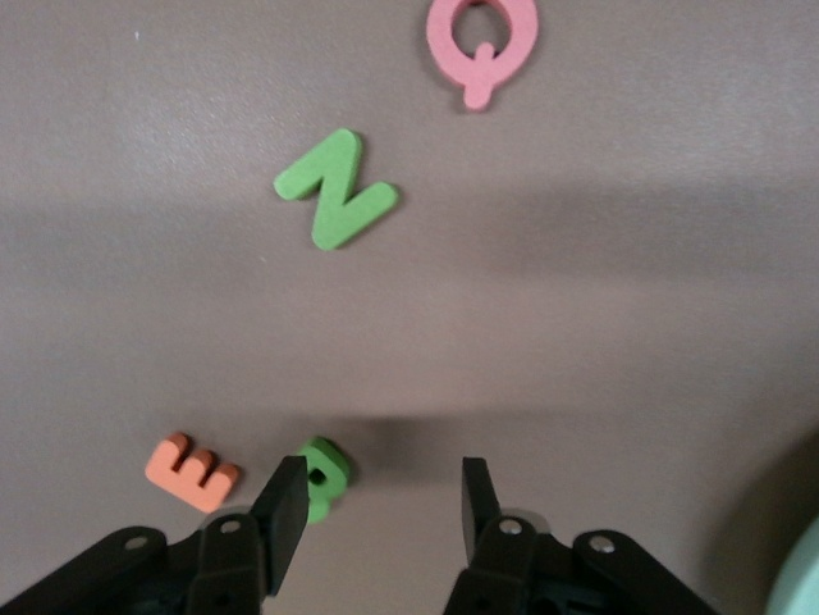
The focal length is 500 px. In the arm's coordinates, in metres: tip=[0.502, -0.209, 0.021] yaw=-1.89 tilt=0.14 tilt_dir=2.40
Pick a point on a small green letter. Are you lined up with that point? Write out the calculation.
Small green letter: pixel (321, 477)
Where the gripper would land: (391, 456)
Gap right in the image ≈ -0.027 m
Gap up in the image ≈ -0.008 m
Image right, in the arm's axes = (cos(yaw), sin(yaw)) = (cos(-1.89), sin(-1.89)) = (-0.314, -0.949)
Image up, in the arm's axes = (-sin(yaw), cos(yaw)) = (0.949, -0.314)
Move = gap right * image right + gap up * image up = -0.027 * (-0.314, -0.949) + (-0.008) * (0.949, -0.314) = (0.001, 0.028) m
Goal = tip + move = (0.502, -0.209) + (0.001, 0.028) = (0.503, -0.181) m
Length of the move = sqrt(0.001^2 + 0.028^2) = 0.028 m
Lined up (within 0.02 m)? 0.028 >= 0.02, so no
